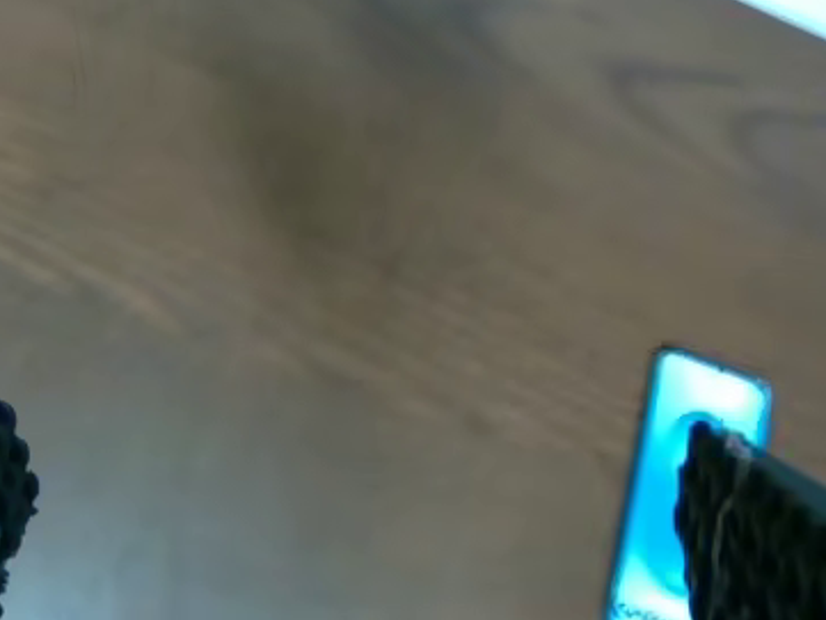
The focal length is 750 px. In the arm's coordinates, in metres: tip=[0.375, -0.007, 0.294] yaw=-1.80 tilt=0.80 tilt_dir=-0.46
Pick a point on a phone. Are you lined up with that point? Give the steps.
Phone: at (703, 390)
Spot straight below the gripper: (218, 457)
Error right in the picture ≈ 0.279 m
Error up in the picture ≈ 0.038 m
Picture right, in the arm's axes = (cos(yaw), sin(yaw)) = (cos(-1.80), sin(-1.80)) = (-0.227, -0.974)
Picture up, in the arm's axes = (-sin(yaw), cos(yaw)) = (0.974, -0.227)
Move = error right × picture right + error up × picture up = 0.279 × (-0.227, -0.974) + 0.038 × (0.974, -0.227) = (-0.026, -0.280) m
Target = tip + move = (0.375, -0.007) + (-0.026, -0.280) = (0.349, -0.287) m
Distance to move = √((-0.026)² + (-0.280)²) = 0.281 m
Lined up (within 0.02 m)? 0.281 ≥ 0.02, so no
